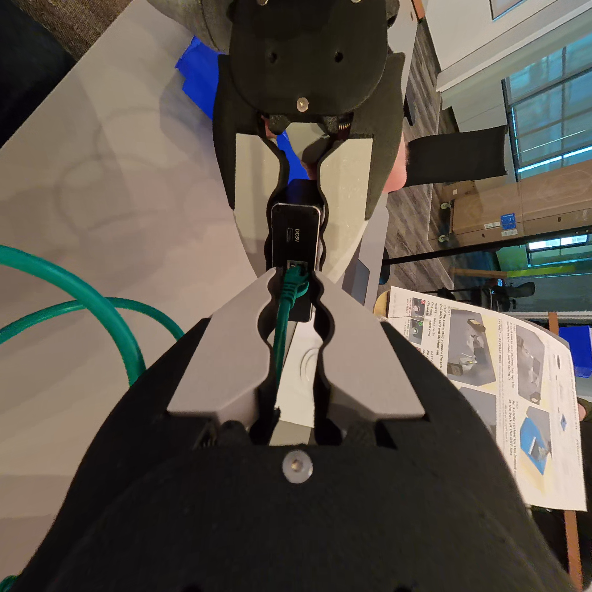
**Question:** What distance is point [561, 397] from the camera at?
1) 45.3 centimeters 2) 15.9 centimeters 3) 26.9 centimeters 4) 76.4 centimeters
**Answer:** 1

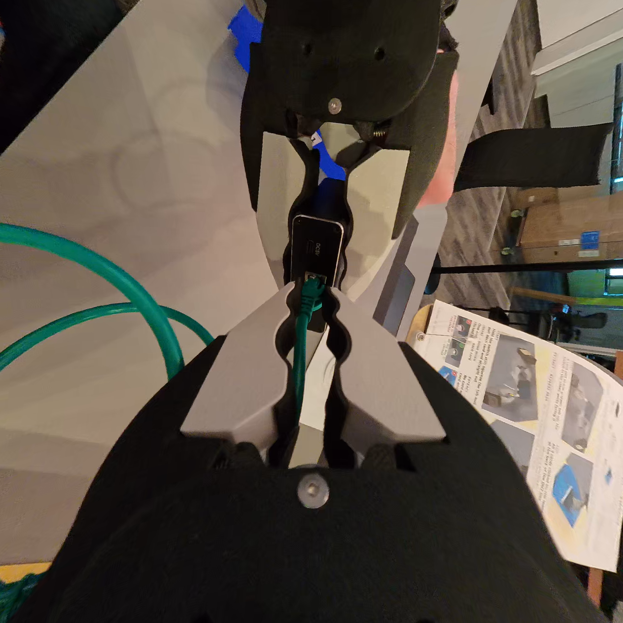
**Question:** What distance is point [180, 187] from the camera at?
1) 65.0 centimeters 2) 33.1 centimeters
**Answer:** 2

